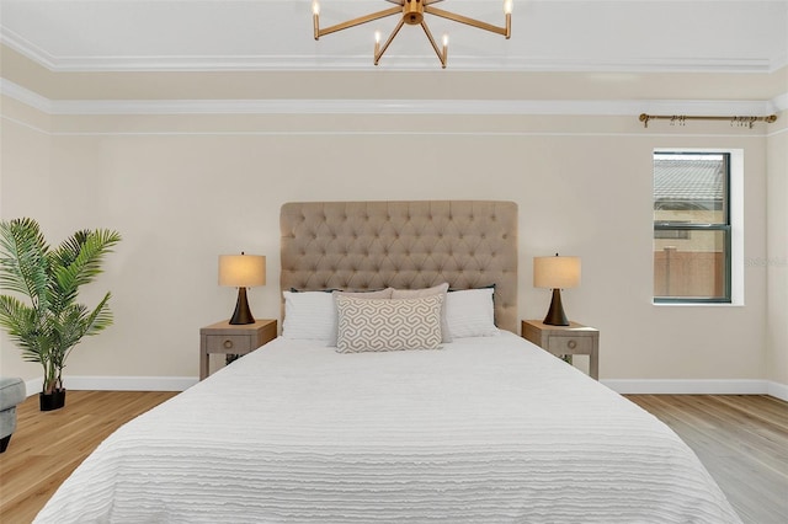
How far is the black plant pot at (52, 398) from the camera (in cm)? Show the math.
Opposite edges: (39, 399), (65, 399)
True size: about 20.0 cm
Size in the image = 65 - 39 = 26 px
Focal length: about 420 px
Depth = focal length * true size / size in the image = 420 * 20.0 / 26 = 323.1 cm
